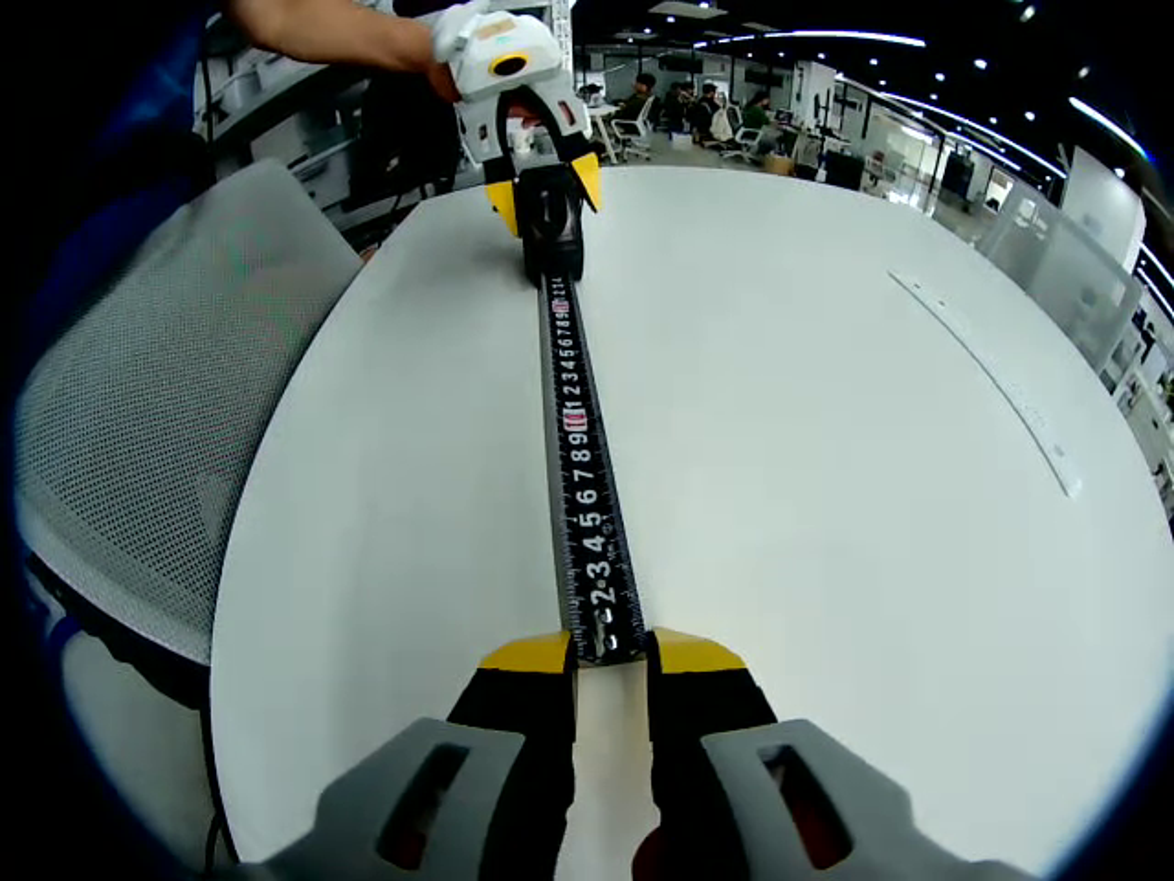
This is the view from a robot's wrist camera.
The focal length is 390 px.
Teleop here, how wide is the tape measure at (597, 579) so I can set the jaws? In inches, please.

1.0 in

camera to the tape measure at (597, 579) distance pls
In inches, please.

4.8 in

